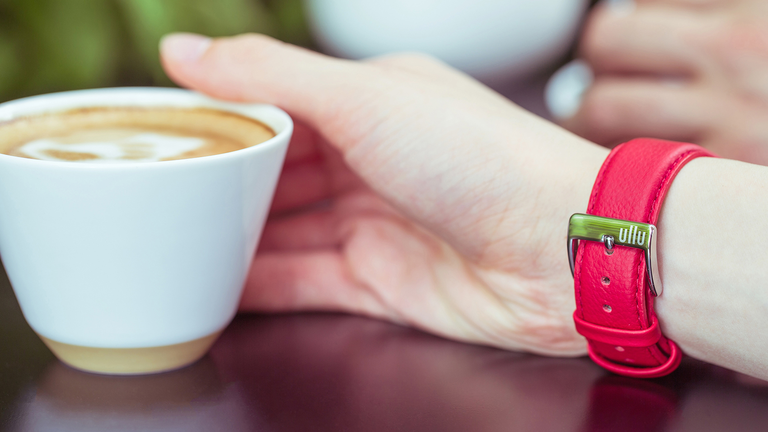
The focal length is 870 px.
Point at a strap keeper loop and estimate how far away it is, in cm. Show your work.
Location: (619, 334)
Edge pixels: (576, 329), (660, 337)
Span in pixels = sqrt((660 - 576)^2 + (337 - 329)^2) = 84 px
Real span: about 1.9 cm
Distance = focal length * real span / span in pixels = 870 * 1.9 / 84 = 19.7 cm
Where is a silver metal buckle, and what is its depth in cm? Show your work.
Location: (616, 237)
Edge pixels: (569, 221), (657, 262)
Span in pixels = sqrt((657 - 569)^2 + (262 - 221)^2) = 97 px
Real span: about 2.2 cm
Distance = focal length * real span / span in pixels = 870 * 2.2 / 97 = 19.7 cm
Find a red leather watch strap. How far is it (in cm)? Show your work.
Location: (624, 270)
Edge pixels: (615, 371), (640, 138)
Span in pixels = sqrt((640 - 615)^2 + (371 - 138)^2) = 234 px
Real span: about 5.3 cm
Distance = focal length * real span / span in pixels = 870 * 5.3 / 234 = 19.7 cm
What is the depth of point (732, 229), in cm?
19.1
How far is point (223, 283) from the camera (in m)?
0.199
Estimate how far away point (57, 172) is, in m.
0.172
